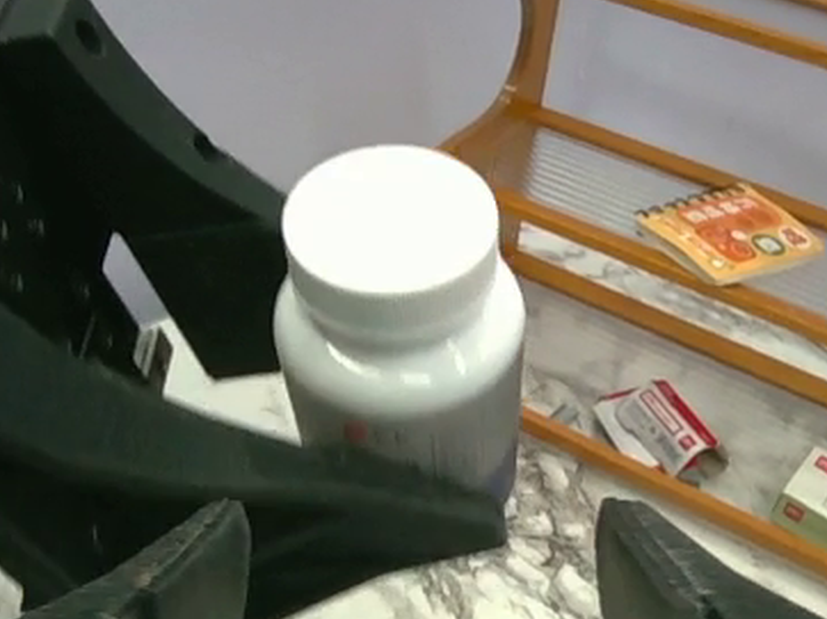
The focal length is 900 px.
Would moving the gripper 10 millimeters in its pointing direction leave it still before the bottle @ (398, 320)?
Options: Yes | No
Yes
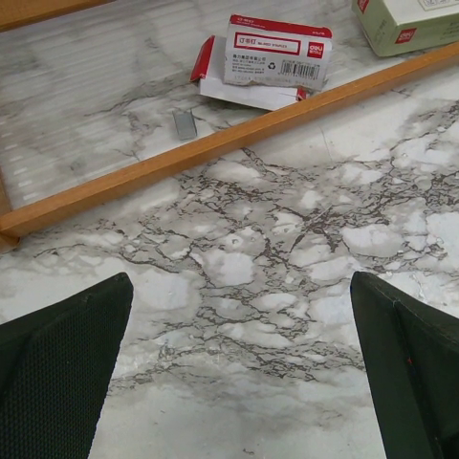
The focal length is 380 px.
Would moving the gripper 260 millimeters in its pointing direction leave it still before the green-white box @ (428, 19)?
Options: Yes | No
No
